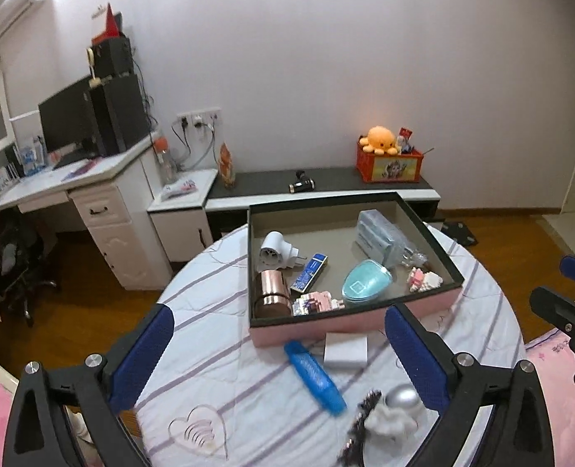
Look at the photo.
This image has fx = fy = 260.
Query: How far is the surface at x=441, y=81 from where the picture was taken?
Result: I'd estimate 43.2 in.
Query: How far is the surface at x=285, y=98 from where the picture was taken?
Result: I'd estimate 47.0 in.
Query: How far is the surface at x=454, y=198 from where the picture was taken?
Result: I'd estimate 62.3 in.
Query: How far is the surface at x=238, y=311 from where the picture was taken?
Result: I'd estimate 13.1 in.
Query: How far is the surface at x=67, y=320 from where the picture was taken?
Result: I'd estimate 41.0 in.
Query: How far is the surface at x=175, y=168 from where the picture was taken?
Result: I'd estimate 52.1 in.
